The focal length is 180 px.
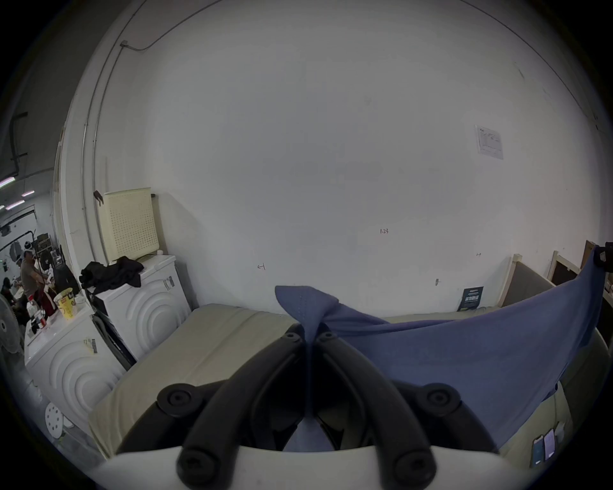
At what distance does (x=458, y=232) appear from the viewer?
71.8 centimetres

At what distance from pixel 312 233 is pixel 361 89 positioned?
0.751 meters

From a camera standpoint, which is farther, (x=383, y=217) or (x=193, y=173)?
(x=193, y=173)

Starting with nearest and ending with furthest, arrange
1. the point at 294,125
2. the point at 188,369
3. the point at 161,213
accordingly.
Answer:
the point at 188,369 → the point at 294,125 → the point at 161,213

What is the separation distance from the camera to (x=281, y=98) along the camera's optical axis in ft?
2.278

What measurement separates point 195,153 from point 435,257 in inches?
57.53

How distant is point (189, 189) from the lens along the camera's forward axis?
94.1 cm

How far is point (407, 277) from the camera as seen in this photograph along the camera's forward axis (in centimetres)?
84.3

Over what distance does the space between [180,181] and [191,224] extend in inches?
11.52

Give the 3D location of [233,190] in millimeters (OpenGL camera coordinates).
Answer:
(-389, 295, -888)

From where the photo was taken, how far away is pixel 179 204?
98.8 cm

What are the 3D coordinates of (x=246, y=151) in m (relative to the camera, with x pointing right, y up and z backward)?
(-0.305, 0.481, -0.811)

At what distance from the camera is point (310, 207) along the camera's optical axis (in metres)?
0.839

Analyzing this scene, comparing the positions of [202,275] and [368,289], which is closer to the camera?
[368,289]

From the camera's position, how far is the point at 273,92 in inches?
27.10

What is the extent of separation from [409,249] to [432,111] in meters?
0.707

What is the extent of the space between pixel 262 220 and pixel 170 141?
91.2 centimetres

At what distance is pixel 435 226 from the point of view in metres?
0.740

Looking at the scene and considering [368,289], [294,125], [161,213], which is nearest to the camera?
[294,125]

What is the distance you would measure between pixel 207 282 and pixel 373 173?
121.1 centimetres

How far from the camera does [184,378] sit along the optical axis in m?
0.505

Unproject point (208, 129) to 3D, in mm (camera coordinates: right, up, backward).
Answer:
(-564, 672, -805)

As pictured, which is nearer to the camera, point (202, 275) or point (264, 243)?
point (264, 243)
